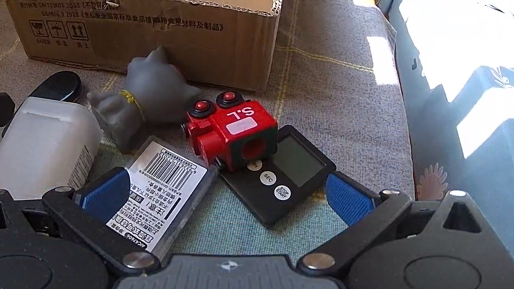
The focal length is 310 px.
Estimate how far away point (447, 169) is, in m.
0.548
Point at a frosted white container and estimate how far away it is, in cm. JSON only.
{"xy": [49, 146], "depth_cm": 16.3}
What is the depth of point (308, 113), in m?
0.249
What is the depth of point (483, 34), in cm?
62.9
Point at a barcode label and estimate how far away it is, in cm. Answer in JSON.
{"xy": [172, 170], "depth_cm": 19.5}
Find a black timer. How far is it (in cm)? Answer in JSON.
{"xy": [272, 185], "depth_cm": 19.3}
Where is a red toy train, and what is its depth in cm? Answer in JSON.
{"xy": [233, 131], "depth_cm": 18.7}
